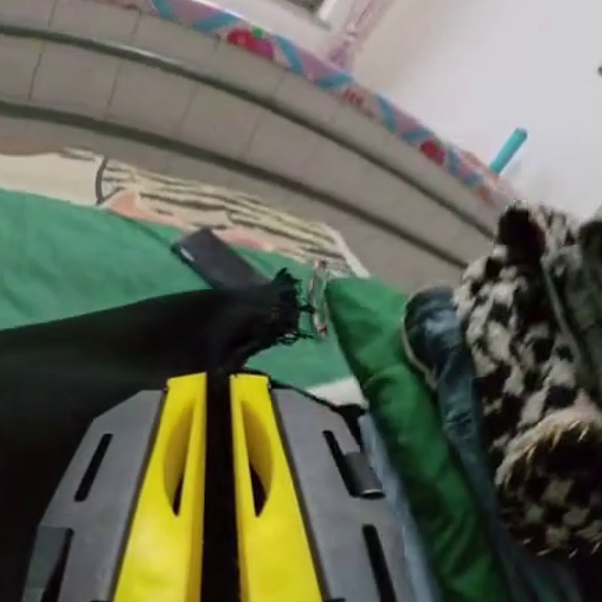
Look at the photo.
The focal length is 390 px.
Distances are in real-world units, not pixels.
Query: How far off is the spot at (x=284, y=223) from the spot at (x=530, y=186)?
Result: 86 inches.
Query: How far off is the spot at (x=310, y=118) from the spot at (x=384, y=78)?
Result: 72 inches.
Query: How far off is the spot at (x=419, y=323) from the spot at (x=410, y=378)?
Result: 2 inches.
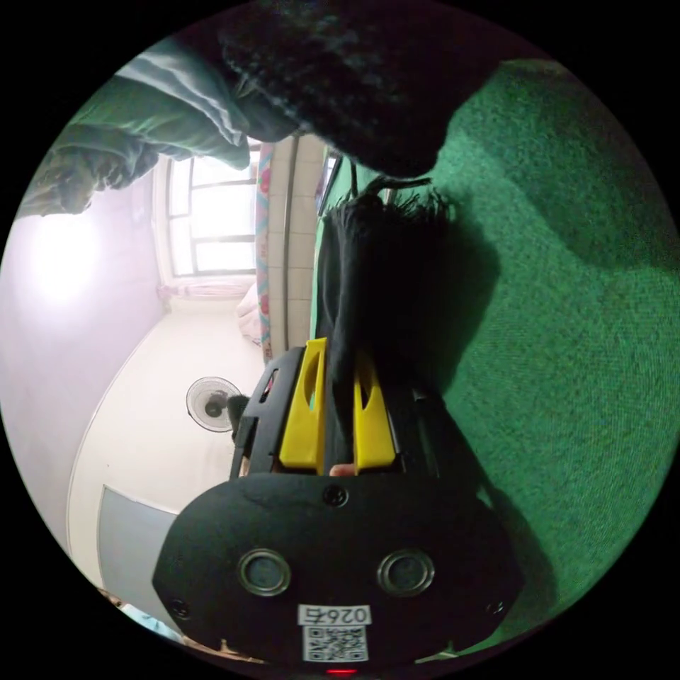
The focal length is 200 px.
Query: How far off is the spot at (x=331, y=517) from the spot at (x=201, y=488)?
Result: 67 inches.
